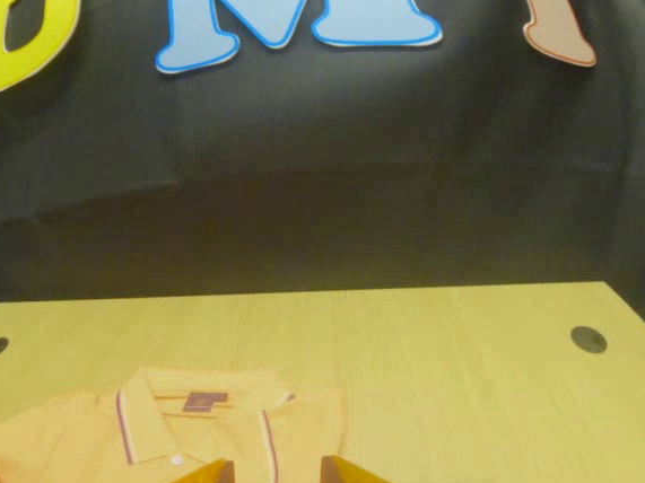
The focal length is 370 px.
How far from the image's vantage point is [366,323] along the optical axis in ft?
1.296

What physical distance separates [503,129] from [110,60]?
52.2 cm

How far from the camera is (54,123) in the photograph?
399 mm

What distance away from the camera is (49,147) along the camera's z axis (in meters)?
0.408

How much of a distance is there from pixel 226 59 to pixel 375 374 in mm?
437

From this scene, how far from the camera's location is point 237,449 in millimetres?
218

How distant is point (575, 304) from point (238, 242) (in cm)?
47.0

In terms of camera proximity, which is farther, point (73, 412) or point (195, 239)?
point (195, 239)

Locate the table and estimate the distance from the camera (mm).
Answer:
(512, 433), 231 mm

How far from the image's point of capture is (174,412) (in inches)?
10.30

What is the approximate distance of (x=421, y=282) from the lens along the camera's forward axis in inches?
18.84

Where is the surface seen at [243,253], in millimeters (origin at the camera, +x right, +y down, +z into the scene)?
(-102, 16, 460)

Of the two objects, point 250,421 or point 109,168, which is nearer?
point 250,421

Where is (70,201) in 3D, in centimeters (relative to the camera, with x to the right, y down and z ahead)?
(-35.8, -8.5, 43.3)

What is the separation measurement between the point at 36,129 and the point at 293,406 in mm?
556

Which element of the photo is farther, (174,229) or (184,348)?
(174,229)

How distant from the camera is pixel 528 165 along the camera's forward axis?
0.422 meters

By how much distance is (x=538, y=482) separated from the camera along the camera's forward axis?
17.9 centimetres

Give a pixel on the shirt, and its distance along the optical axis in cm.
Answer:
[139, 456], 20.9 cm
